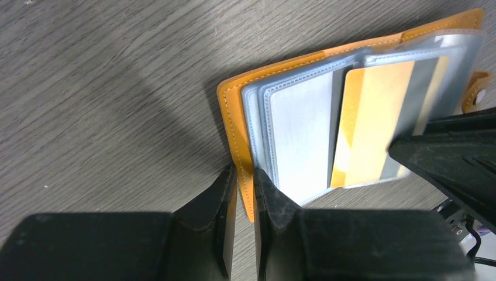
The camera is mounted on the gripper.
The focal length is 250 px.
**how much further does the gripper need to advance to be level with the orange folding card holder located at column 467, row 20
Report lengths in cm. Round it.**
6 cm

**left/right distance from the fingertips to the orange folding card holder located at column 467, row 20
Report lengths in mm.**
right: 126 mm

